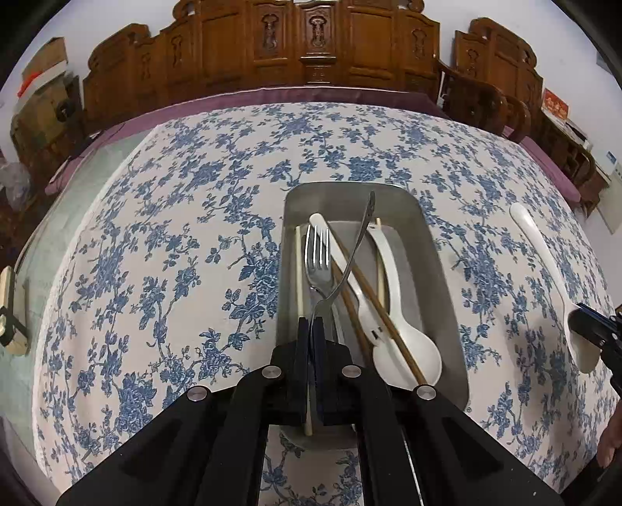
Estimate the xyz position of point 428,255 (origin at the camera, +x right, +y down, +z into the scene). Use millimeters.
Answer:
(101, -8, 188)

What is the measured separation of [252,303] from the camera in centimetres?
20.6

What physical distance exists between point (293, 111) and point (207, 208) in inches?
12.48

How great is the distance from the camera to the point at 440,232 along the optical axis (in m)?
0.250

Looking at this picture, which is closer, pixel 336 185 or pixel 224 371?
pixel 224 371

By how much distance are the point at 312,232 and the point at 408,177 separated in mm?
185

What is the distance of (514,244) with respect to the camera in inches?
9.59

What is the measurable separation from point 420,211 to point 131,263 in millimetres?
322

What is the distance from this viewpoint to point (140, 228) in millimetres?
257

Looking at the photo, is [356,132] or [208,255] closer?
[208,255]

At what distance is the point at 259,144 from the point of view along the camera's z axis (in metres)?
0.352

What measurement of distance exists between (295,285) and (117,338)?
20.0 cm

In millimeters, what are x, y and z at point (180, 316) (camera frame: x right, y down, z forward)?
(-123, 49, 197)

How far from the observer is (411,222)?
21.8cm

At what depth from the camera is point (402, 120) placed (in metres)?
0.422

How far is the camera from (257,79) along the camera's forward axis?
86.0 centimetres

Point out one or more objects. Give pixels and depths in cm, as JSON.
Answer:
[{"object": "metal spoon", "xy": [352, 254], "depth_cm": 22.2}, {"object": "shiny fork", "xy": [316, 256], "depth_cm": 21.1}, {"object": "glossy white ladle-type spoon", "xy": [400, 331], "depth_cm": 17.5}]

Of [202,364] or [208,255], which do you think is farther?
[208,255]
